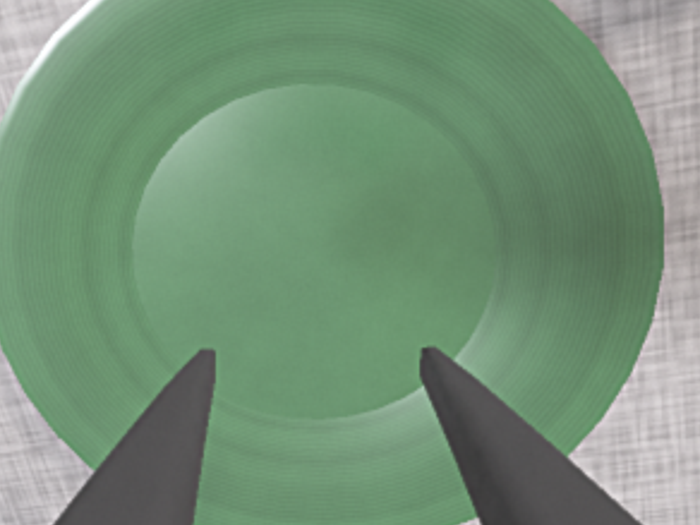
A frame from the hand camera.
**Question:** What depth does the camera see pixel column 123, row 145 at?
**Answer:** 17.9 cm

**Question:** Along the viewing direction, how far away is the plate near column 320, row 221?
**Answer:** 20.0 cm

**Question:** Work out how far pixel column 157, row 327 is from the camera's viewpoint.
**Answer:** 21.3 cm

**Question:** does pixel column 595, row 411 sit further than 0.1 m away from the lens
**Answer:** Yes

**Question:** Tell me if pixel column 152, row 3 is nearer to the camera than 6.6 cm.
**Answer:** No

